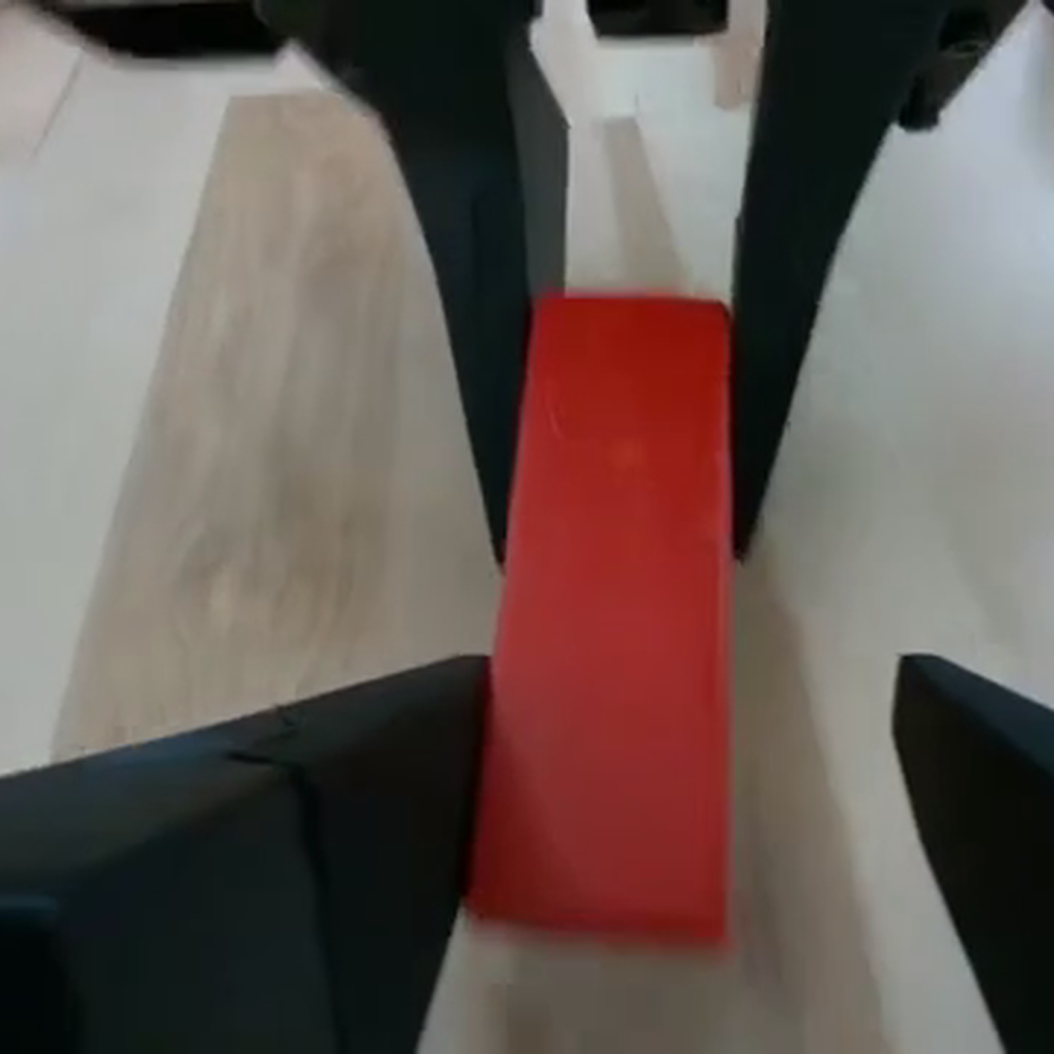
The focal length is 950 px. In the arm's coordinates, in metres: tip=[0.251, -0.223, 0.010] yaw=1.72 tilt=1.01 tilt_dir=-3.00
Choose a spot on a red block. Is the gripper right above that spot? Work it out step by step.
Red block: pixel (604, 806)
Where the gripper would land: (697, 703)
Offset right in the image ≈ -0.010 m
Offset up in the image ≈ -0.016 m
Image right, in the arm's axes = (cos(yaw), sin(yaw)) = (cos(1.72), sin(1.72)) = (-0.149, 0.989)
Image up, in the arm's axes = (-sin(yaw), cos(yaw)) = (-0.989, -0.149)
Move = offset right * image right + offset up * image up = -0.010 * (-0.149, 0.989) + (-0.016) * (-0.989, -0.149) = (0.017, -0.008) m
Target = tip + move = (0.251, -0.223) + (0.017, -0.008) = (0.268, -0.231) m
Distance to move = sqrt(0.017^2 + (-0.008)^2) = 0.019 m
Lined up (within 0.02 m)? 0.019 < 0.02, so yes
